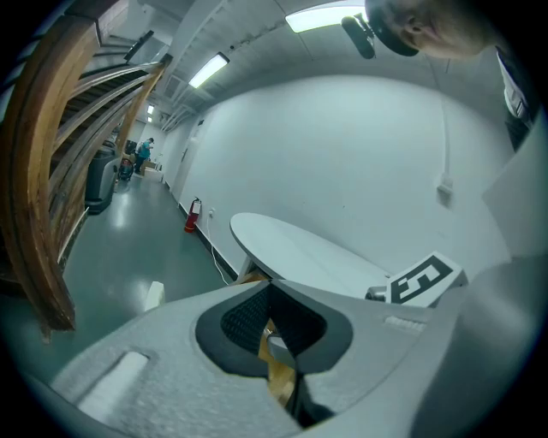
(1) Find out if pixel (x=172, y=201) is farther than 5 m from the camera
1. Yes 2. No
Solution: 2
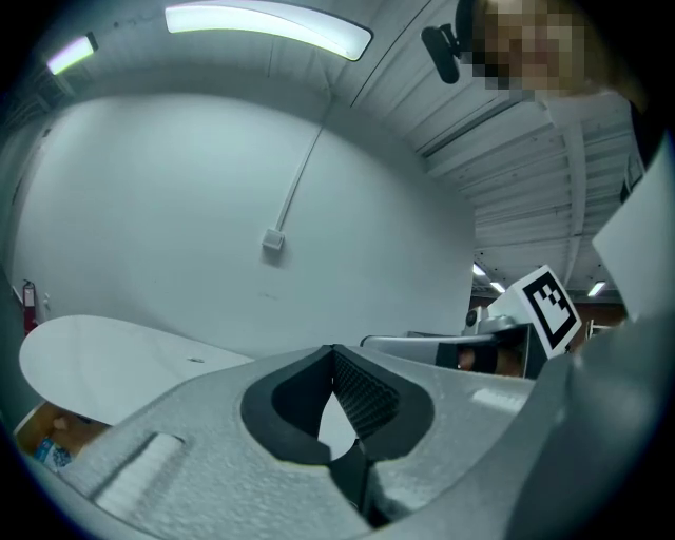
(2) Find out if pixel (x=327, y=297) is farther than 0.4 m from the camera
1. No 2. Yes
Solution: 2
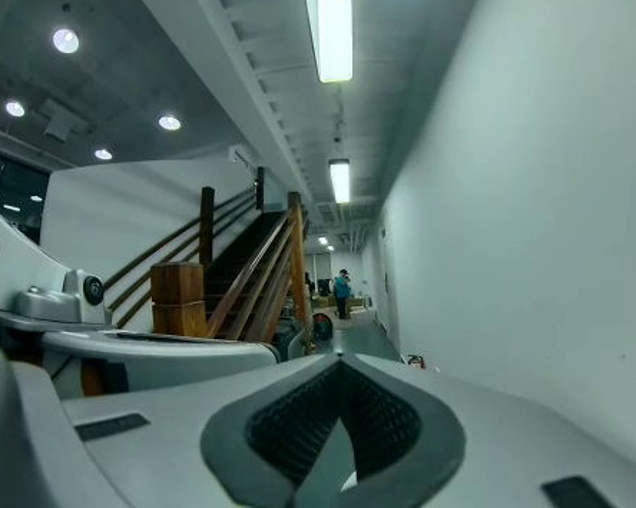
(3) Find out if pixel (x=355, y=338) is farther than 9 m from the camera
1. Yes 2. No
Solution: 2
